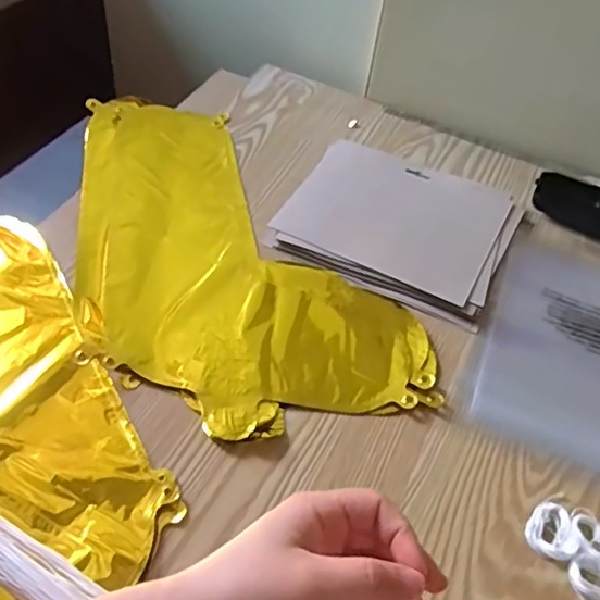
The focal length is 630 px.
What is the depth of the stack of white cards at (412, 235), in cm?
61.0
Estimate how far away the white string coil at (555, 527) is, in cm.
40.8
